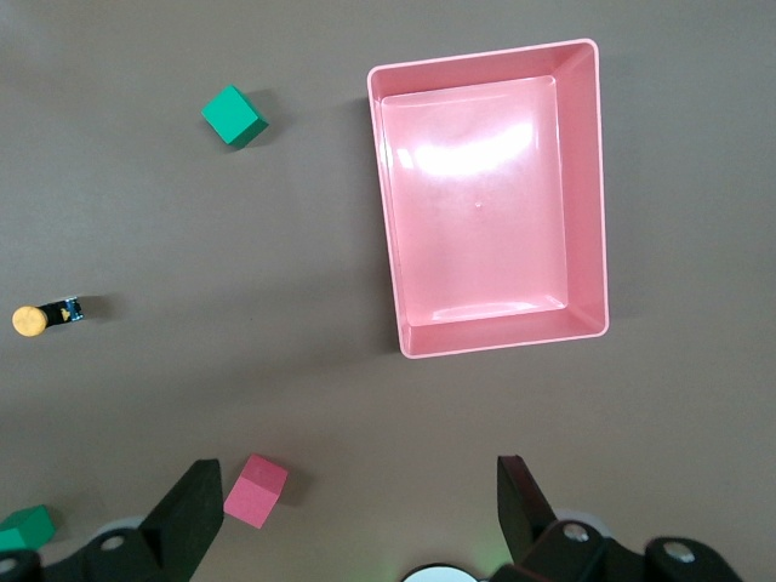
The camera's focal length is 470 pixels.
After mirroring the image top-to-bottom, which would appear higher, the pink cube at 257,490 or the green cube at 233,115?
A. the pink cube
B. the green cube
A. the pink cube
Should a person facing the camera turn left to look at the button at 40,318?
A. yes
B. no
B. no
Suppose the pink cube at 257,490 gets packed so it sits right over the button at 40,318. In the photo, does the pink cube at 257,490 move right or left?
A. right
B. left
B. left
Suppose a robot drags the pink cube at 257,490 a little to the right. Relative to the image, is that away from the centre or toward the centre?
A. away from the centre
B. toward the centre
B. toward the centre
